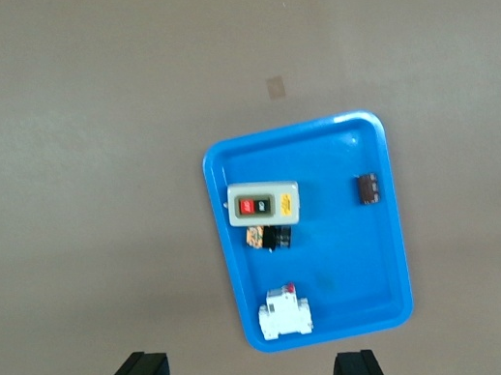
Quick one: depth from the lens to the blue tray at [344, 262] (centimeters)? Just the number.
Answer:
59.0
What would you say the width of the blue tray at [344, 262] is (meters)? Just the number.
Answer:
0.261
